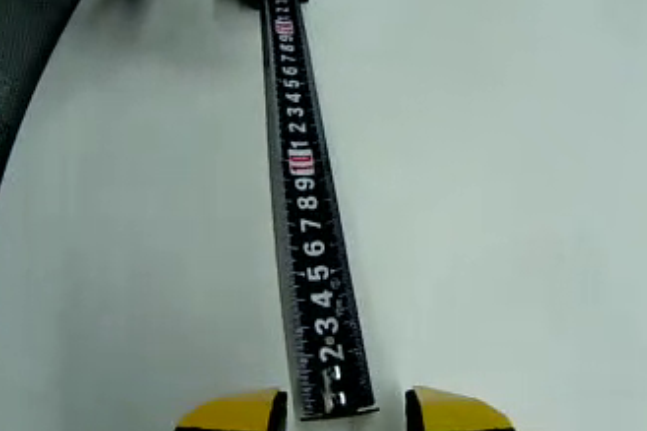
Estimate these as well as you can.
width of the tape measure at (319, 298):
2.5 centimeters.
